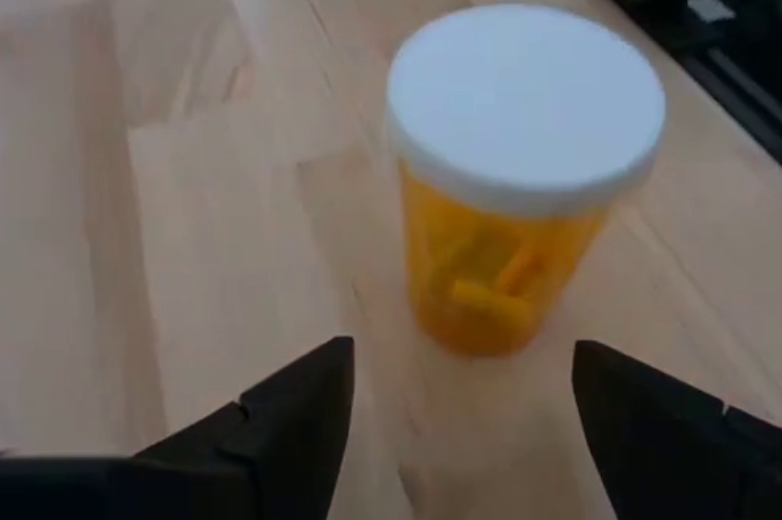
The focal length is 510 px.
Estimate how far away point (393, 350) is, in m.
0.13
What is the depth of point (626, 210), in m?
0.16
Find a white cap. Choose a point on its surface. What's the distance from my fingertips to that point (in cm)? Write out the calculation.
Where the fingertips would meet: pixel (473, 368), depth ≈ 11.0 cm
White cap: pixel (525, 95), depth ≈ 8.3 cm
Ahead = object depth - fingertip depth = 8.3 - 11.0 = -2.7 cm
Right of the fingertips ≈ 0.6 cm
Down from the fingertips ≈ -4.9 cm
Straight-line distance = sqrt(ahead^2 + right^2 + down^2) = sqrt((-2.7)^2 + 0.6^2 + (-4.9)^2) = 5.6 cm
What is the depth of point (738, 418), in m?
0.07
